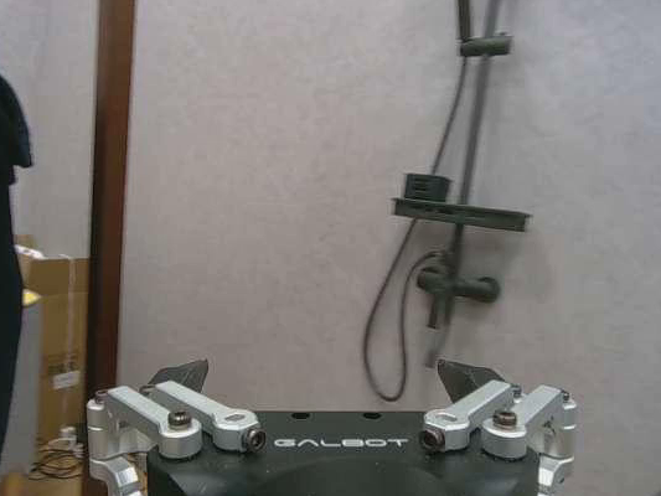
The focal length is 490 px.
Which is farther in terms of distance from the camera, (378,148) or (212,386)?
(212,386)

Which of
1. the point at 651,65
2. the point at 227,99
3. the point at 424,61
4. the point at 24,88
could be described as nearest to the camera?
the point at 651,65

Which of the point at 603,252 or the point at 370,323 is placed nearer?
the point at 603,252

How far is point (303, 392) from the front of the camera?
1378 mm

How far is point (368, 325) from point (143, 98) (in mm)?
1110

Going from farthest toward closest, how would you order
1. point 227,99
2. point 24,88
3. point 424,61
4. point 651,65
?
point 24,88 > point 227,99 > point 424,61 > point 651,65

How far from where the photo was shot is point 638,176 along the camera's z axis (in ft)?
3.24

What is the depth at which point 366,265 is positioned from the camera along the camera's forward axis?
1.27 meters

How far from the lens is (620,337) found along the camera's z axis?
1012mm

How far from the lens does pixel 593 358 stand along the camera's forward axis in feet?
3.40

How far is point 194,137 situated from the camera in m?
1.55

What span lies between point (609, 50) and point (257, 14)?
0.91m

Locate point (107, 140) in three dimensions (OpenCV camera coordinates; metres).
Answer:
(-0.388, -0.186, 0.821)

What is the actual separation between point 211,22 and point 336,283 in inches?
35.42

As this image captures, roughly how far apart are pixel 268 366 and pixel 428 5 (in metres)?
1.05

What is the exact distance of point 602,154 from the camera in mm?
1015

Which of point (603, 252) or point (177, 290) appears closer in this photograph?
point (603, 252)

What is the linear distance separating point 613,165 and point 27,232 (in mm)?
2189

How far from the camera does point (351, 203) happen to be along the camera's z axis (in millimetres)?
1283

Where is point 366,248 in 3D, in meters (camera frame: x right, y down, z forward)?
(0.091, 0.002, 1.265)

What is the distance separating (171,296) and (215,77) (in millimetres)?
730

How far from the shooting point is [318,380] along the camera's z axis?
1350mm

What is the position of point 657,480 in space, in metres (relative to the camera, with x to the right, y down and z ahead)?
(0.649, 0.463, 0.991)
